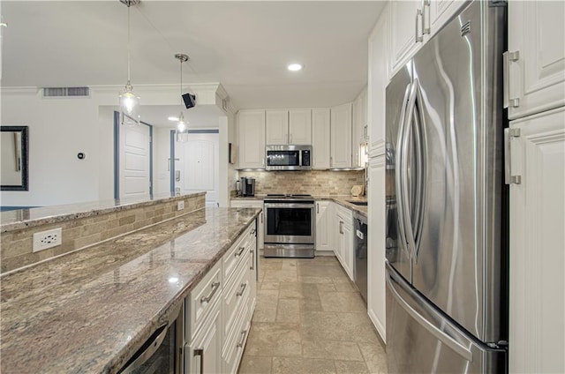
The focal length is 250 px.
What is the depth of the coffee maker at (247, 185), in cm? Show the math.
Edge pixels: (247, 177), (247, 196)
Physical size ≈ 33.2 cm
Apparent size = 196 - 177 = 19 px
Distance = focal length · physical size / apparent size = 250 · 33.2 / 19 = 436.8 cm
